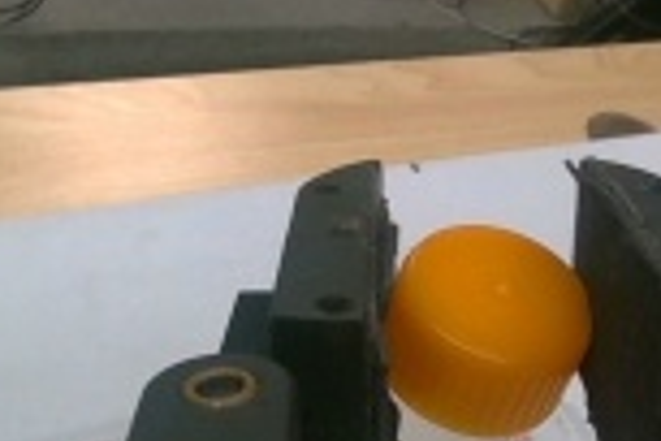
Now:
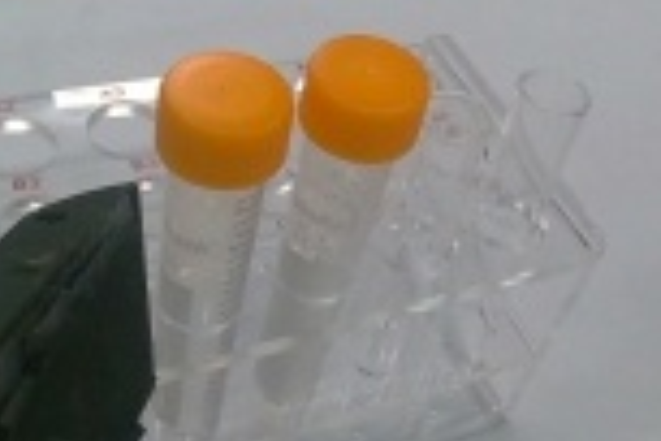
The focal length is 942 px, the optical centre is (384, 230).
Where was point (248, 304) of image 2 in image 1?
out of view
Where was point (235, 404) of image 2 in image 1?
out of view
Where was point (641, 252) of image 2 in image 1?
out of view
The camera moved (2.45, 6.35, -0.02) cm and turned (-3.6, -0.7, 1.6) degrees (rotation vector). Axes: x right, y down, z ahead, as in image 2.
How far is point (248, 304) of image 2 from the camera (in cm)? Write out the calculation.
In image 1: out of view, so can't triangulate
Estimated depth ~ 18.1 cm
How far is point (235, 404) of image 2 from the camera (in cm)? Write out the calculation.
In image 1: out of view, so can't triangulate
Estimated depth ~ 19.5 cm
